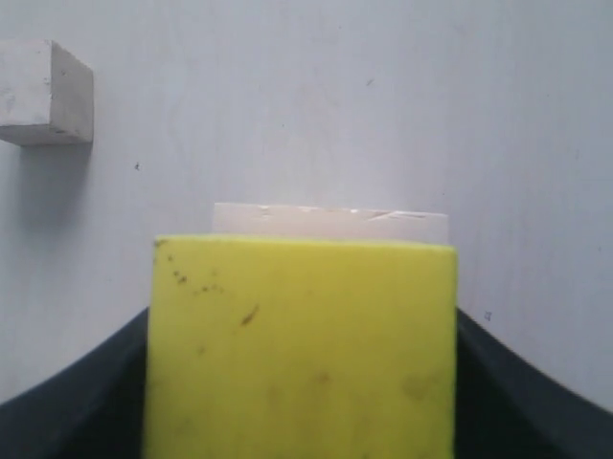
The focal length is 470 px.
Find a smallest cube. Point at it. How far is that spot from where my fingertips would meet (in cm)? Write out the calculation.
Where the fingertips would meet: pixel (311, 333), depth ≈ 12.0 cm
Smallest cube: pixel (45, 85), depth ≈ 21.0 cm
Ahead = object depth - fingertip depth = 21.0 - 12.0 = 9.0 cm
Right of the fingertips ≈ -11.6 cm
Down from the fingertips ≈ -8.6 cm
Straight-line distance = √(ahead² + right² + down²) = √(9.0² + (-11.6)² + (-8.6)²) = 17.0 cm
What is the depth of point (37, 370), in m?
0.238
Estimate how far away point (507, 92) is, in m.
0.239
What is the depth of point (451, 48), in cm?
24.2
